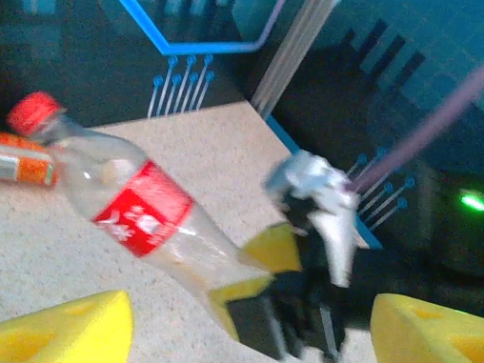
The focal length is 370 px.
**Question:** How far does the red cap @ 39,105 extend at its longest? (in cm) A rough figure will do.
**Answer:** about 3 centimeters

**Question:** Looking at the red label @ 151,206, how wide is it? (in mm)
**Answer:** about 56 millimeters

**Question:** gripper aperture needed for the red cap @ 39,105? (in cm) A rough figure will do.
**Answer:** about 2 centimeters

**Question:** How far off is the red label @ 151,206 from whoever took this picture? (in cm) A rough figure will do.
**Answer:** about 25 centimeters

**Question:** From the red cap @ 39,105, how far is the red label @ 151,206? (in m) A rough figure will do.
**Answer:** about 0.10 meters

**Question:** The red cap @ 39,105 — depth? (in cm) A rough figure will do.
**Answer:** about 24 centimeters

